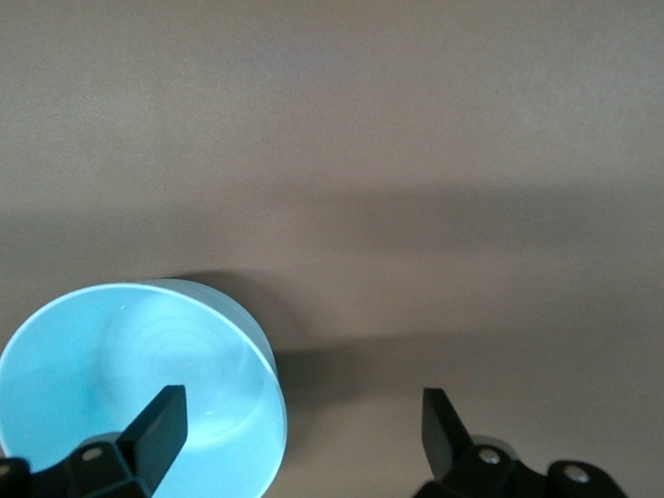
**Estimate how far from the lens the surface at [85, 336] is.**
0.187 metres

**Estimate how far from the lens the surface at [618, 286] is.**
0.193 metres

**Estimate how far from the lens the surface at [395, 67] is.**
0.174 metres

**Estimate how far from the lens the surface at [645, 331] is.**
0.197 metres

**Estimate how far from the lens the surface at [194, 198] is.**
0.186 metres

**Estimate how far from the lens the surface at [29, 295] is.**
0.197 metres

